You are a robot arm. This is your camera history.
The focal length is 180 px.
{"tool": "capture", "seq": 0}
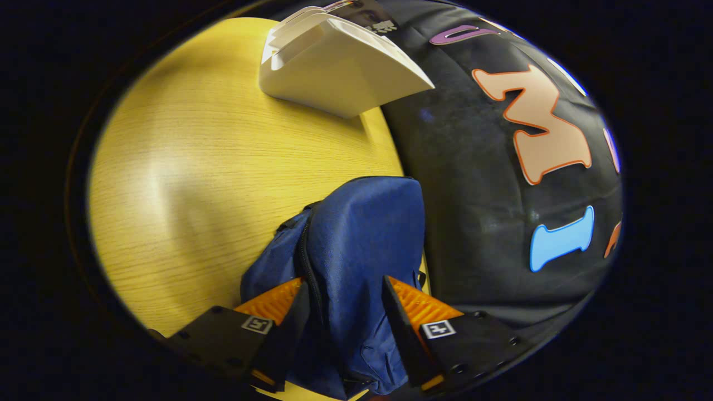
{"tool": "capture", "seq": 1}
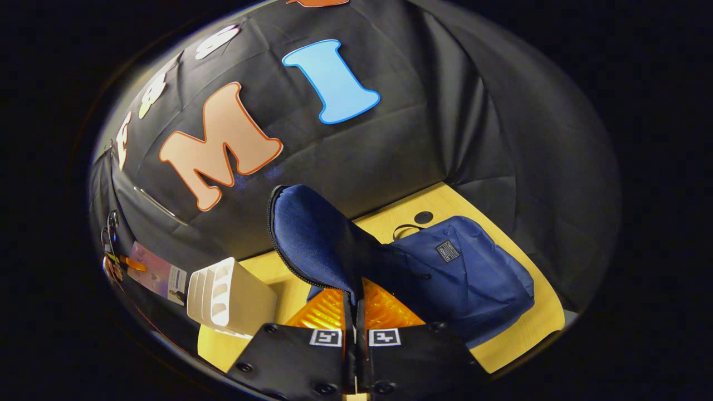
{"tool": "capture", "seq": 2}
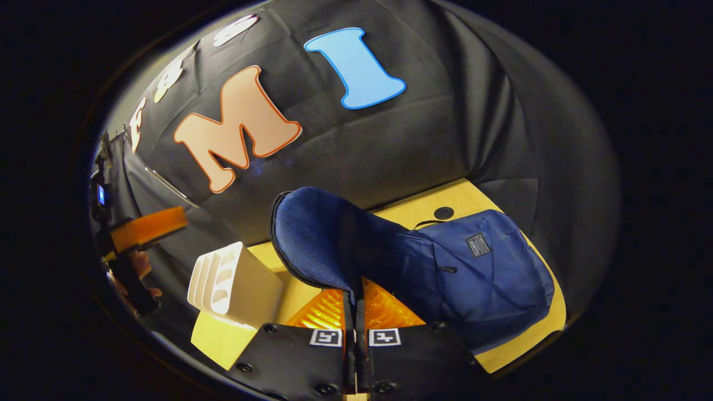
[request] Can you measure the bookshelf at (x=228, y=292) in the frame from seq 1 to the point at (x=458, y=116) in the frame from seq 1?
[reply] 80.0 cm.
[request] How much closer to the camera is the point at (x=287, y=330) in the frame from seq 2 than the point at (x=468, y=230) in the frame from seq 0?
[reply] 35.2 cm.
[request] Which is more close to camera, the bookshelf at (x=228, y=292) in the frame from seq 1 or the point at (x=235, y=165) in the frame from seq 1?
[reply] The bookshelf at (x=228, y=292) in the frame from seq 1.
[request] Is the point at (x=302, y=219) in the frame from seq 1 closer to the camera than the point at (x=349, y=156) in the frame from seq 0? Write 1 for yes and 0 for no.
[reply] 1
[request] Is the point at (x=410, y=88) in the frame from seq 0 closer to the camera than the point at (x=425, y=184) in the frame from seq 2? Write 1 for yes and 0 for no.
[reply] 1
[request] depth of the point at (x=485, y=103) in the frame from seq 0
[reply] 30.1 cm.
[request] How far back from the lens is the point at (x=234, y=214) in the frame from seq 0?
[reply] 13.7 cm.
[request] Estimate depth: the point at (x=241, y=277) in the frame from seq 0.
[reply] 12.5 cm.
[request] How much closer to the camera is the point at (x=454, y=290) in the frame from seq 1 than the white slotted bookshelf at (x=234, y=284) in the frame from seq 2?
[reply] 5.7 cm.
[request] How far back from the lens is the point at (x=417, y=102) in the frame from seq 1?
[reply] 36.9 cm.
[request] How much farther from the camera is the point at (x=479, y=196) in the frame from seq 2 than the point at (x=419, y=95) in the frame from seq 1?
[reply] 6.0 cm.
